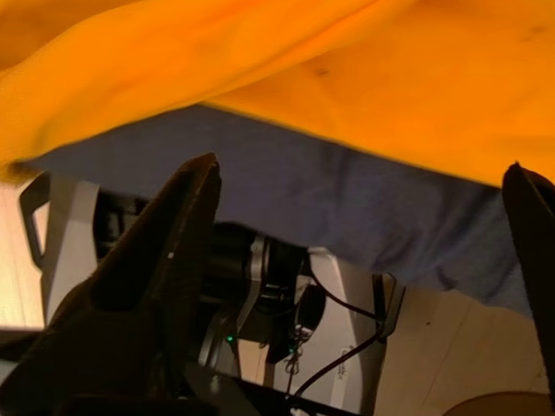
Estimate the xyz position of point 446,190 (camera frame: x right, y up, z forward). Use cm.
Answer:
(8.0, 0.9, 22.4)

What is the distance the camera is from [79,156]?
0.281m

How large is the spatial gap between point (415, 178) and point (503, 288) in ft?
0.257

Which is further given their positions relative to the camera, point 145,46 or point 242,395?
point 242,395

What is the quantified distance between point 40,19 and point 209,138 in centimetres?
8.9

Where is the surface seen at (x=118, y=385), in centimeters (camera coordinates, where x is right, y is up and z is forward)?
(-2.1, -2.4, 6.9)

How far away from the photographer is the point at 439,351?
3.606ft

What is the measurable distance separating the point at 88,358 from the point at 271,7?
148mm

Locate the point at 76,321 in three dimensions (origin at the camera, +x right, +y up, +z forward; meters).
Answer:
(-0.030, -0.017, 0.078)

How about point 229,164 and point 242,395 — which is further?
point 242,395

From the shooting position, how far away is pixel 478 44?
17.9 centimetres

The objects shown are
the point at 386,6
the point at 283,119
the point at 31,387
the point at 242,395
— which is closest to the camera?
the point at 31,387

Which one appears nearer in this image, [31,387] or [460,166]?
[31,387]

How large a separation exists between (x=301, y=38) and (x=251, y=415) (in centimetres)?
34.7

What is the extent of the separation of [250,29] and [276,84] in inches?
1.14

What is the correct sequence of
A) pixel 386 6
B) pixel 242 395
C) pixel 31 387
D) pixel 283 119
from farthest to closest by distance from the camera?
pixel 242 395 > pixel 283 119 > pixel 386 6 > pixel 31 387

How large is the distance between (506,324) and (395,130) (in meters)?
0.955

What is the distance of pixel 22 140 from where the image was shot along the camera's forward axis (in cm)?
26.3

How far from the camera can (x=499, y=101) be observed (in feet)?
0.612

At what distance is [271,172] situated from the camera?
24.1 centimetres

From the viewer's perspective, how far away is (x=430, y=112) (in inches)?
7.76

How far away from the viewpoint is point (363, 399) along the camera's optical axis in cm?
77.3

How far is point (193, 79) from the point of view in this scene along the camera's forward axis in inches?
8.30
